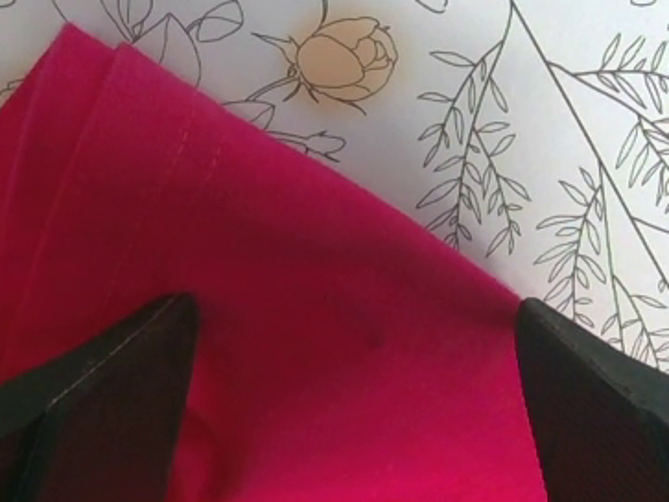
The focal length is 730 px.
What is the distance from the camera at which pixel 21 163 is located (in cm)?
14.0

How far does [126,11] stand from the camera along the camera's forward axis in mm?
132

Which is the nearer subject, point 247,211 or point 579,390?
point 579,390

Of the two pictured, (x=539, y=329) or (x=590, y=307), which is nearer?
(x=539, y=329)

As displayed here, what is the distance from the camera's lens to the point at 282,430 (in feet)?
0.530

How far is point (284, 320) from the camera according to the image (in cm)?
15.4

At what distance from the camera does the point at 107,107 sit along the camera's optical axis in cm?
13.6

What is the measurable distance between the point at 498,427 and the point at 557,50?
0.277 feet

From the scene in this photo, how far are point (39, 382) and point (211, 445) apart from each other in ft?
0.237

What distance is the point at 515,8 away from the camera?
0.450 feet

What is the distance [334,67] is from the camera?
5.47 inches

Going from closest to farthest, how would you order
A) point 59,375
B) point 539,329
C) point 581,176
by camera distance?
1. point 59,375
2. point 539,329
3. point 581,176

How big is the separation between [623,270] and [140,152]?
10.7 cm

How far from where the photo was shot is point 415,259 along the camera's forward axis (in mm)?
150

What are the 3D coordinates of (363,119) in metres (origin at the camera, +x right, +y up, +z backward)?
(0.006, 0.026, -0.143)

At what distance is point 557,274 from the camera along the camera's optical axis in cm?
15.9

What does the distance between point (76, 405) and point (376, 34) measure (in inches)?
3.39

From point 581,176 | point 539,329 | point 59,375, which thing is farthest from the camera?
point 581,176

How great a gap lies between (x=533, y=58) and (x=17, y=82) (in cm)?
9.9

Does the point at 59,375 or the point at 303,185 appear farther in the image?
the point at 303,185

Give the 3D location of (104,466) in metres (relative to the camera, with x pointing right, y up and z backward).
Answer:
(-0.032, -0.030, -0.101)

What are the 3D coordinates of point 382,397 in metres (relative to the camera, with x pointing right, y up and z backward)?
(0.011, -0.032, -0.160)

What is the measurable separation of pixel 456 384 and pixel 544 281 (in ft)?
0.099
